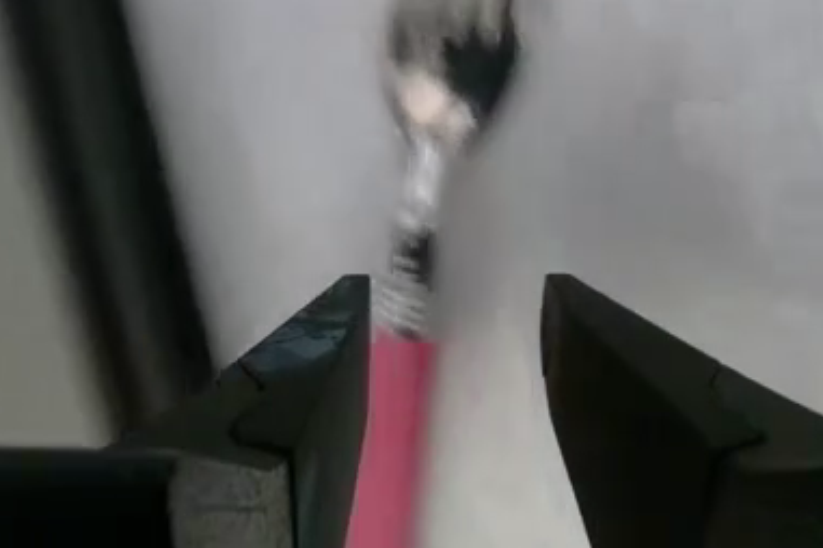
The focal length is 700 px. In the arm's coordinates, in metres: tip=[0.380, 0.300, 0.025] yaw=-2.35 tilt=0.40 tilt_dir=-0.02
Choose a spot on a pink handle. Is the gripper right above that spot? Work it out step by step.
Pink handle: at (400, 354)
Going straight down, the gripper lands at: (480, 288)
Offset right in the picture: about -0.014 m
Offset up in the picture: about -0.013 m
Picture right, in the arm's axes = (cos(yaw), sin(yaw)) = (cos(-2.35), sin(-2.35)) = (-0.703, -0.711)
Picture up, in the arm's axes = (-sin(yaw), cos(yaw)) = (0.711, -0.703)
Move = offset right * picture right + offset up * picture up = -0.014 * (-0.703, -0.711) + (-0.013) * (0.711, -0.703) = (0.001, 0.019) m
Target = tip + move = (0.380, 0.300) + (0.001, 0.019) = (0.381, 0.319) m
Length of the move = sqrt(0.001^2 + 0.019^2) = 0.019 m
Lined up (within 0.02 m)? 0.019 < 0.02, so yes
